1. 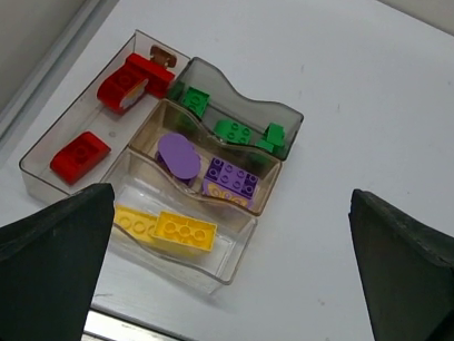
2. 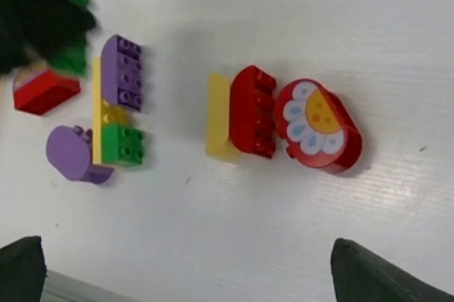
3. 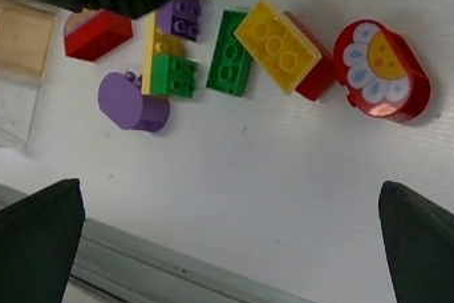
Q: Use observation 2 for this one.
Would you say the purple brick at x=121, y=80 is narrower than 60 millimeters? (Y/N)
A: Y.
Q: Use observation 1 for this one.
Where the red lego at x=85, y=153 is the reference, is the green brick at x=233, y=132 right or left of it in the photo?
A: Right.
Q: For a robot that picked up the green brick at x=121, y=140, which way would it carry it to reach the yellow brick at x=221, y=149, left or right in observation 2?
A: Right.
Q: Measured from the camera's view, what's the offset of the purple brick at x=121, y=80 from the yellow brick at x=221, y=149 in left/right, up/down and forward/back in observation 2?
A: 83 millimeters left, then 63 millimeters up, then 65 millimeters forward.
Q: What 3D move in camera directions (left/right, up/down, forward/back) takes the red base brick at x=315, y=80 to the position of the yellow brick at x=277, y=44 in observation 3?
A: 24 millimeters left, then 24 millimeters up, then 4 millimeters forward.
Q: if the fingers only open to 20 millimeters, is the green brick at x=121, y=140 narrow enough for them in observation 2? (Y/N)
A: N.
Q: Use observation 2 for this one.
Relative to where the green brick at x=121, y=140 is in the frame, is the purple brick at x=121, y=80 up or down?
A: Up.
